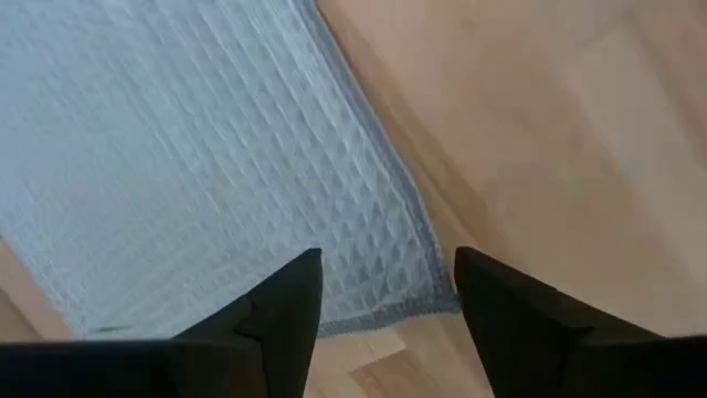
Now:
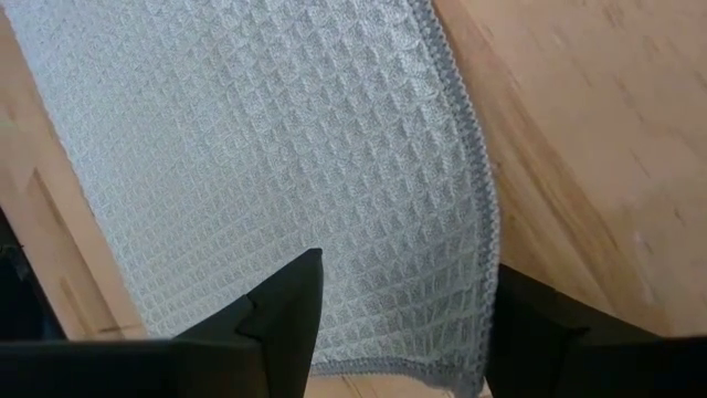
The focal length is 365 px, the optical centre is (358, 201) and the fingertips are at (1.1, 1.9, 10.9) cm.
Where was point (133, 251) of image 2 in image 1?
[56, 269]
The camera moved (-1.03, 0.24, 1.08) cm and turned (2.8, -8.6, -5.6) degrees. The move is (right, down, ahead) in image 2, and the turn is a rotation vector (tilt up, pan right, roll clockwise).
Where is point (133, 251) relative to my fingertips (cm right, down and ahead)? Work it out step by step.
Same point in image 1: (56, 269)
Lens distortion: small
With the camera's turn undone = (56, 269) rotated by (-2.8, 8.6, 5.6) degrees = (131, 255)
Parallax in y = 255 − 251 = 4 px, too small to triangulate
Depth by eye ≈ 19.1 cm
Right of the camera ≈ -12.0 cm
Down from the camera ≈ 2.6 cm
Offset = (right, down, depth) − fingertips = (-12.0, 2.6, 19.1) − (1.1, 1.9, 10.9) = (-13.1, 0.7, 8.2) cm
If I closed now, would that point be between the fingertips? no
